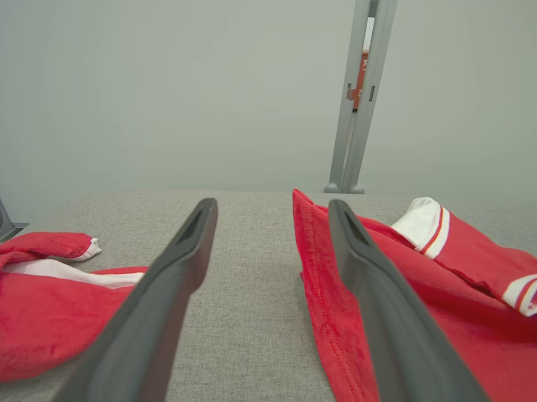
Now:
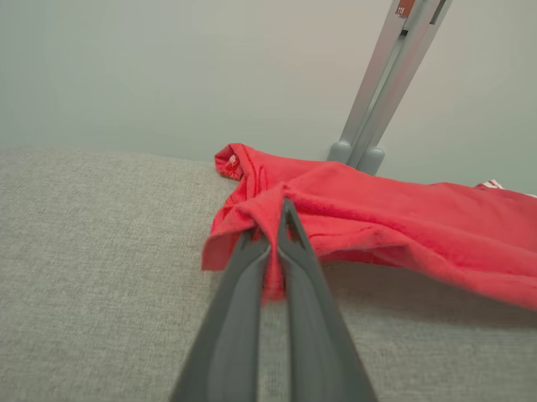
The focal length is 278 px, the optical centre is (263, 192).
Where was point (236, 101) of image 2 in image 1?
[253, 166]
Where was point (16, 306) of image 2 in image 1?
[170, 236]
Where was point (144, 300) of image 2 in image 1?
[225, 231]
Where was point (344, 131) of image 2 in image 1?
[330, 177]
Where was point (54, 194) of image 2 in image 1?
[170, 202]
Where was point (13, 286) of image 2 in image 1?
[166, 230]
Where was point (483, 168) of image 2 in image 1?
[442, 193]
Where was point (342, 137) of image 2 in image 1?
[331, 182]
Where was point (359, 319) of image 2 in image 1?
hidden
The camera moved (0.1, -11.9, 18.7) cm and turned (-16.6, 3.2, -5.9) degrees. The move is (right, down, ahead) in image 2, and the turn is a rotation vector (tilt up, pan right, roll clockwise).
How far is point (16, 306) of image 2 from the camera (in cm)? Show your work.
Match in image 1: (170, 236)
Lens distortion: too large to triangulate
Depth ≈ 14.4 cm
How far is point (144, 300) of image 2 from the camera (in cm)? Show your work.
Match in image 1: (225, 231)
Lens distortion: small
With the camera's turn undone = (225, 231) rotated by (16.6, -3.2, 5.9) degrees = (209, 145)
Shift in y = 145 − 300 = -155 px
Pixels from centre = 145 − 192 = -47 px
Depth = (focal length × move down − pixels from centre × move ahead) / shift = (278 × (-11.9) − (-47) × 18.7) / (-155) = (-3308.2 − (-878.9)) / (-155) = -2429.3 / (-155) = 15.7 cm
